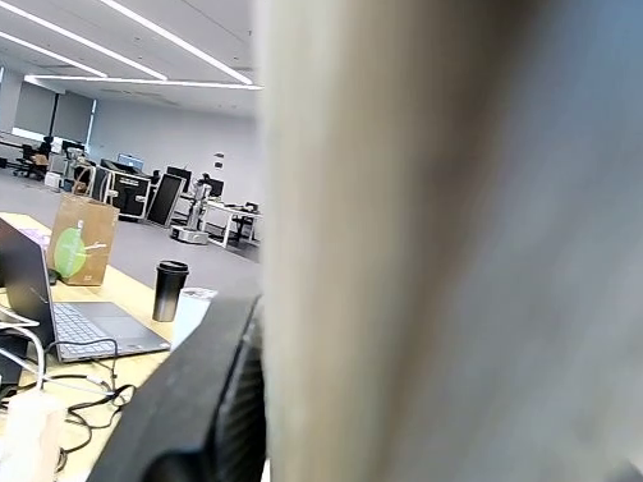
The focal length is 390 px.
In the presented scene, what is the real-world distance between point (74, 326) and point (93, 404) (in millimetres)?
322

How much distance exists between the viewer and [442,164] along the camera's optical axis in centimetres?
4.5

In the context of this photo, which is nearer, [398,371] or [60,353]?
[398,371]

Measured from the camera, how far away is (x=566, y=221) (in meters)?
0.05

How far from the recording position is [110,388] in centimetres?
73.9

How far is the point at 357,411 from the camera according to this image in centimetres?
5.2

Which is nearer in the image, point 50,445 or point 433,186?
point 433,186

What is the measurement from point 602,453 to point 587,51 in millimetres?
53

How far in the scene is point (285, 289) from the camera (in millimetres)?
53

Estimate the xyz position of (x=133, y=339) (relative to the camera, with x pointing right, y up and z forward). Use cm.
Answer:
(-44.8, -23.7, 94.5)

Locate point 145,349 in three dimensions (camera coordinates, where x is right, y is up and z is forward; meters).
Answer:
(-0.405, -0.252, 0.906)

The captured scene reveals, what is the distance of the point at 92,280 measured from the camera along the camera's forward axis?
1258 millimetres

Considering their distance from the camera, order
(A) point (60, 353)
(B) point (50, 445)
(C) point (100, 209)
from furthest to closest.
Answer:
(C) point (100, 209), (A) point (60, 353), (B) point (50, 445)

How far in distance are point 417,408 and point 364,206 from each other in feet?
0.09

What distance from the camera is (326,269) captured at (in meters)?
0.05

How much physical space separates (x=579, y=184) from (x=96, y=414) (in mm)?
786

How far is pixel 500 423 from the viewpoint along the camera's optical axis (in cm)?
5.1

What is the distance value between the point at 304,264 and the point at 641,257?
0.04m

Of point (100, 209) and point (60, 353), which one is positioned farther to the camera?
point (100, 209)

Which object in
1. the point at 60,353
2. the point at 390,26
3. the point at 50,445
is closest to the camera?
the point at 390,26

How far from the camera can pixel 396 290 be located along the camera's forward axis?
4.8cm

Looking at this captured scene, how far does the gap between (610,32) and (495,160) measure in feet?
0.06

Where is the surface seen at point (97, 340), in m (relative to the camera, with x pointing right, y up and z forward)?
(-0.501, -0.226, 0.894)
